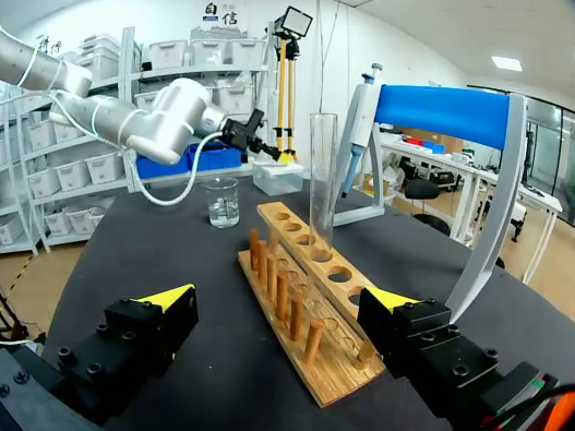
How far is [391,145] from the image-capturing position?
1864 millimetres

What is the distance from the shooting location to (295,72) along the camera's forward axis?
7.170 ft

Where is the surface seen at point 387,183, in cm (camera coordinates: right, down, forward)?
(100.5, -31.0, 213.6)

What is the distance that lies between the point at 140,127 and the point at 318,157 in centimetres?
39.2

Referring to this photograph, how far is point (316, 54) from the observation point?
2193mm

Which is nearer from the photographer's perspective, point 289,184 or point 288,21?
point 289,184

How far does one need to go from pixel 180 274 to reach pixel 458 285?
36.1 centimetres

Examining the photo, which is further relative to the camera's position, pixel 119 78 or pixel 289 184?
pixel 119 78

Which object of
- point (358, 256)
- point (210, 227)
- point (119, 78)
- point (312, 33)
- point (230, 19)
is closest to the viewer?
point (358, 256)

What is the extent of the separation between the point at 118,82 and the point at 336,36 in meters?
2.49

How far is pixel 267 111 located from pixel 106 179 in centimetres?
147.1

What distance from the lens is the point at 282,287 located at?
0.20 metres

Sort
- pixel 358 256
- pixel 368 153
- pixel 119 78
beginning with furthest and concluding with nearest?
1. pixel 368 153
2. pixel 119 78
3. pixel 358 256

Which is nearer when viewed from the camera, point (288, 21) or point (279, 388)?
point (279, 388)

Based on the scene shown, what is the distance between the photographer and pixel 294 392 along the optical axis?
0.519 ft

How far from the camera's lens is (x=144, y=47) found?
1.44 meters

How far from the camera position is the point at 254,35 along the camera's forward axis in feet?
6.06

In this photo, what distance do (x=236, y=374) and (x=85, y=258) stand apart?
0.35m

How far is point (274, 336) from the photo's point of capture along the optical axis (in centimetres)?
21.7

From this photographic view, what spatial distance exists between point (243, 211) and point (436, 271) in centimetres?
39.9

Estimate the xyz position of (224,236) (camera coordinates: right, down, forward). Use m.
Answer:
(-0.113, 0.037, 0.402)

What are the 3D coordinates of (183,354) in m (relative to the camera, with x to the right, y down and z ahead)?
(-0.103, 0.141, 0.185)

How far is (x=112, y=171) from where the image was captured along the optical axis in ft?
4.74
